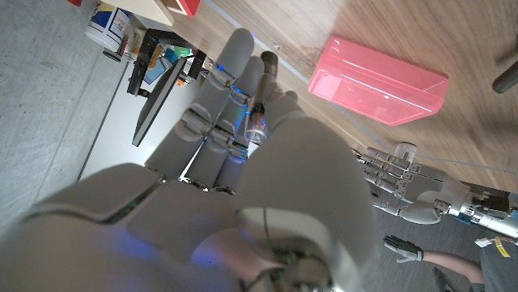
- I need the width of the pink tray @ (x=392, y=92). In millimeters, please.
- 112 millimeters.
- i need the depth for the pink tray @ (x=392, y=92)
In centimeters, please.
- 28.8 centimeters.
